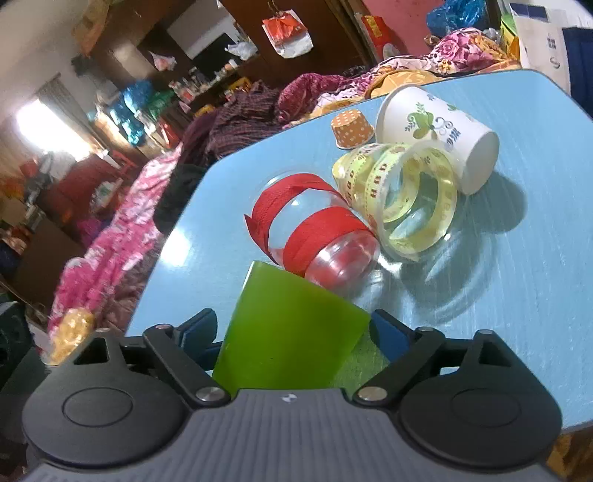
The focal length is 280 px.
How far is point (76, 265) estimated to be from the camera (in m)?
1.027

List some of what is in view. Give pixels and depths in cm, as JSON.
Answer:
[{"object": "white paper cup", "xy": [437, 129], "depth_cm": 14.4}, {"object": "small orange dotted cup", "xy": [352, 128], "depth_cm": 27.0}]

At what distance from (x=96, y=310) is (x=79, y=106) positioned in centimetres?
326.8

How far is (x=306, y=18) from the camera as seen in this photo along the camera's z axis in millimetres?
1536

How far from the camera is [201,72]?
92.53 inches

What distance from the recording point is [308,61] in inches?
72.85

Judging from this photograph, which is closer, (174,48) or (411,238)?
(411,238)

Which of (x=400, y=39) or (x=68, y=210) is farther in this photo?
(x=68, y=210)

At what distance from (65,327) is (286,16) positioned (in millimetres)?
2297

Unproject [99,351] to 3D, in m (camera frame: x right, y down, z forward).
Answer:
(-0.063, 0.032, 0.069)

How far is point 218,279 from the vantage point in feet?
0.882

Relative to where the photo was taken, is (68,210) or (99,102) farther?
(99,102)

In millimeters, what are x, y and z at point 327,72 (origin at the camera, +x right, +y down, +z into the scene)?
(270, -1441, 1886)

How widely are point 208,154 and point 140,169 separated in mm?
2242

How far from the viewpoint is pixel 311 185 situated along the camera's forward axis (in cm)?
17.6

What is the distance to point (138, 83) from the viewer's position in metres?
2.185

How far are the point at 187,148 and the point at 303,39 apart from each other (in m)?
1.345

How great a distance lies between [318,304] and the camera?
0.372 ft
